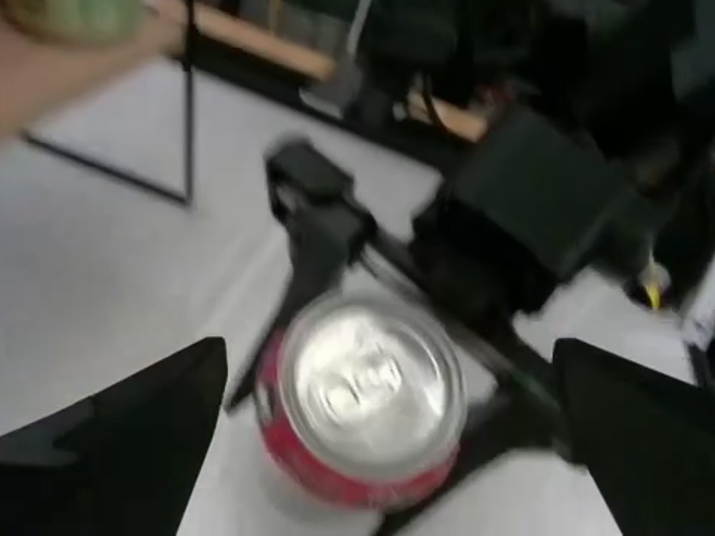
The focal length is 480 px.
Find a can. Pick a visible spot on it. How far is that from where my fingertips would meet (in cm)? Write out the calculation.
Where the fingertips would meet: pixel (386, 356), depth ≈ 11.0 cm
Can: pixel (359, 389), depth ≈ 13.7 cm
Forward = object depth − fingertip depth = 13.7 − 11.0 = 2.7 cm
Right of the fingertips ≈ -0.5 cm
Down from the fingertips ≈ 1.4 cm
Straight-line distance = √(forward² + right² + down²) = √(2.7² + (-0.5)² + 1.4²) = 3.1 cm
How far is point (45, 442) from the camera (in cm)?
6.0
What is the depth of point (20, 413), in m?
0.26
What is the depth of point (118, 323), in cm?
31.4
